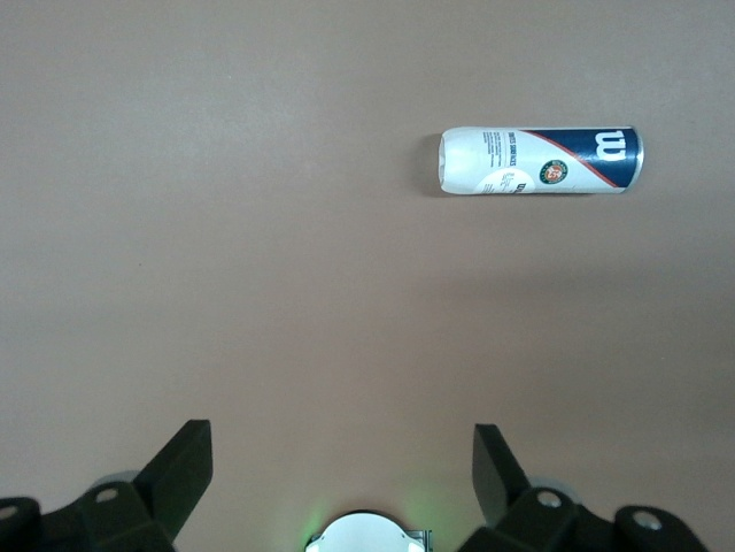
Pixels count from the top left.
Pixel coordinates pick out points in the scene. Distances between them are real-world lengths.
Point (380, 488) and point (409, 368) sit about 8 inches from each other.
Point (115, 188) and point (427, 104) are 16 inches apart.
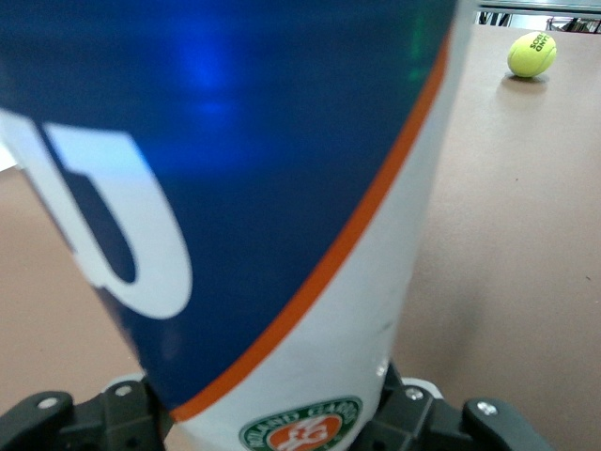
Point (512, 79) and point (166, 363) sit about 29 inches from each other.
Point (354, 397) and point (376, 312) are 1 inch apart.
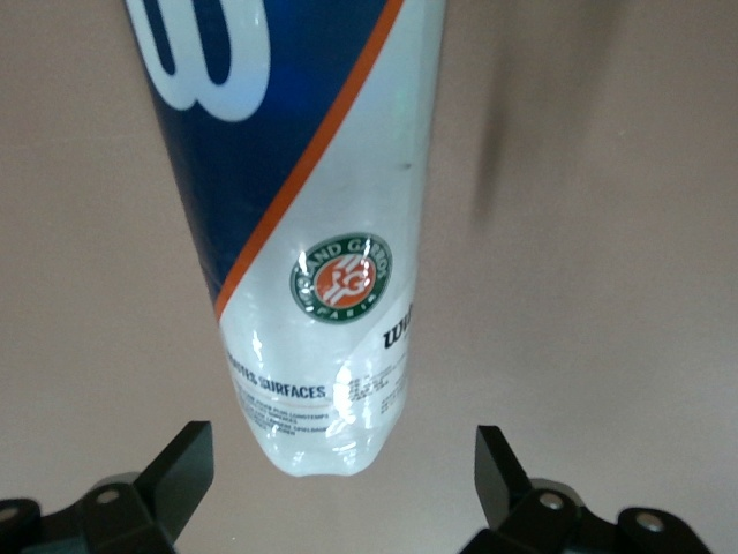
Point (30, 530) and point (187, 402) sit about 7 inches from each other.
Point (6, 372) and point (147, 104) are 8 inches apart.
